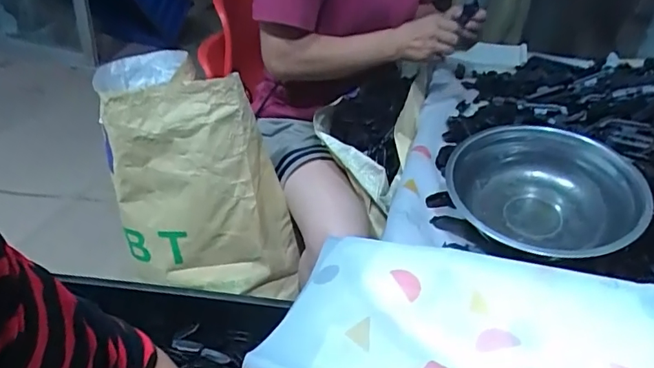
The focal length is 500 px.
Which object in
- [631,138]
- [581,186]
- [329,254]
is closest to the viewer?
[329,254]

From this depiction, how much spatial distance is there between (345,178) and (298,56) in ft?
0.679

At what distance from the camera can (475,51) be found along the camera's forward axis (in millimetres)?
979

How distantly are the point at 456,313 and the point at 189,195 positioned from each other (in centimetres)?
48.2

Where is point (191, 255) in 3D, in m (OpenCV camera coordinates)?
(-0.226, 0.120, 0.827)

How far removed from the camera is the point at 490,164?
1.997 feet

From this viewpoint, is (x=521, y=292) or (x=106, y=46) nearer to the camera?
(x=521, y=292)

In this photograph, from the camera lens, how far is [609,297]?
41.5cm

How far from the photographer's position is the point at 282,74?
86.0cm

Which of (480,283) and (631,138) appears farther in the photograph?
(631,138)

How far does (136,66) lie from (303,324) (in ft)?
2.264

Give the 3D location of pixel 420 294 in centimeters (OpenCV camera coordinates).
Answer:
(8.7, 10.4, 46.4)

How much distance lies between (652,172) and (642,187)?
0.463 feet

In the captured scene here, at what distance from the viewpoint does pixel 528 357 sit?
0.416 metres

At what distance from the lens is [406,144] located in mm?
794

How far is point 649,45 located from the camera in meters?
1.806

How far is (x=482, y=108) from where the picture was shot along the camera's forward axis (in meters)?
0.835

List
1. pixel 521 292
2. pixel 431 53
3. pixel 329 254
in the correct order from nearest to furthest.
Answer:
pixel 521 292, pixel 329 254, pixel 431 53

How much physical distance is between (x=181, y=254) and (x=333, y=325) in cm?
47.3

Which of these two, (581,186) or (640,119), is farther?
(640,119)

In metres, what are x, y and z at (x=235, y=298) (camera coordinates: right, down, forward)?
(-0.157, 0.197, 0.852)

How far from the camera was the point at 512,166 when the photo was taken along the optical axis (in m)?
0.604

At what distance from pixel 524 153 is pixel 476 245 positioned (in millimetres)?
139
